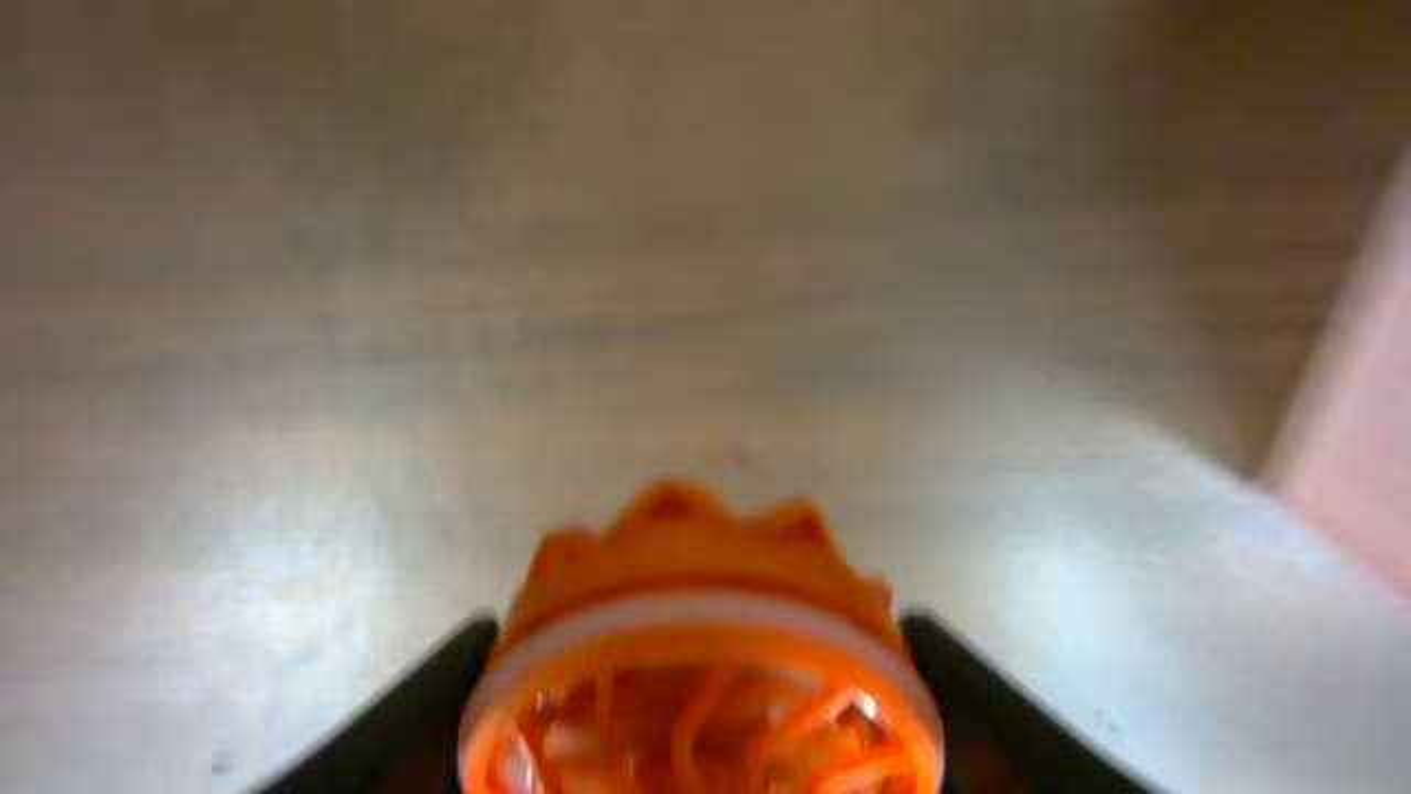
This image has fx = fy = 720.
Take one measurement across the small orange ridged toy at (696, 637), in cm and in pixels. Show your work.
True size: about 4.6 cm
Opposite edges: (501, 637), (900, 637)
Apparent size = 900 - 501 = 399 px
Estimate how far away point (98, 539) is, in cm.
18.5
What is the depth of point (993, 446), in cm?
17.1
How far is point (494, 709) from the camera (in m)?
0.074
